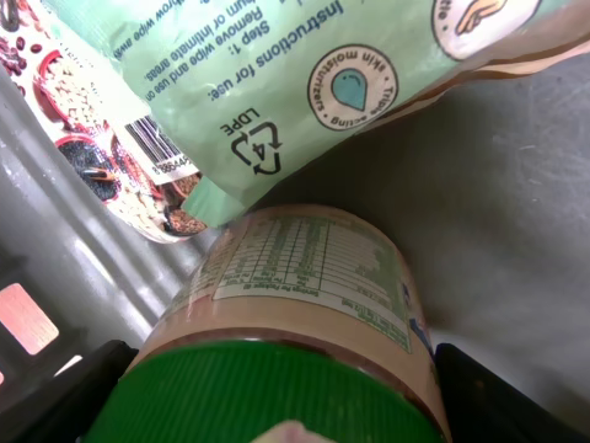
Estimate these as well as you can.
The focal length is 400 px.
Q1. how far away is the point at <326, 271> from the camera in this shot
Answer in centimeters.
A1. 8.2 cm

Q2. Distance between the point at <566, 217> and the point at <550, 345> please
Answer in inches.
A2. 1.6 in

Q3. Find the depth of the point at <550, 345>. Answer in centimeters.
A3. 12.0 cm

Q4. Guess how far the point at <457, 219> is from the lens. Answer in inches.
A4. 4.4 in

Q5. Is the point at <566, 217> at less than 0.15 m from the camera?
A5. Yes

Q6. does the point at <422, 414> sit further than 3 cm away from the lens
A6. Yes

